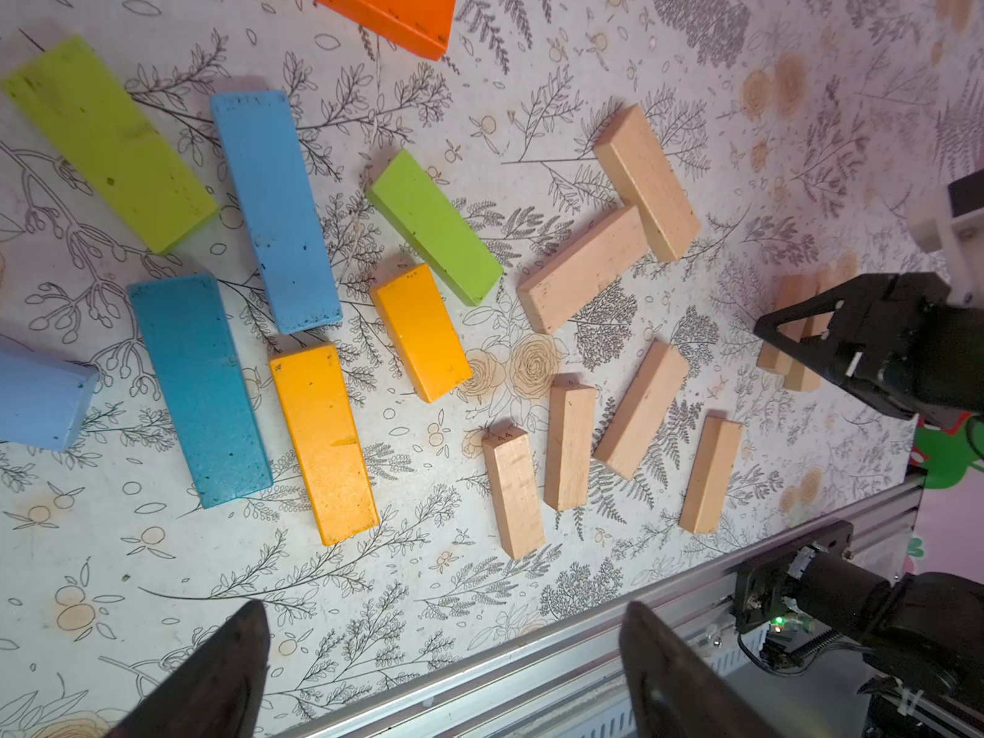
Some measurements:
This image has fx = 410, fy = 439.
### Give the lateral move that would center the gripper on the green block near (64, 88).
A. right: 12.7 centimetres
B. left: 12.7 centimetres
B

### tool tip to the yellow block near (310, 380), in tool frame
A. left: 6.2 centimetres, then up: 0.5 centimetres, then forward: 10.4 centimetres
B. right: 6.2 centimetres, then up: 0.5 centimetres, then forward: 10.4 centimetres
A

### How far should I advance the hand so its fingertips are level with the green block near (64, 88)?
A. 34.7 centimetres
B. 10.1 centimetres
C. 18.7 centimetres
D. 5.4 centimetres
B

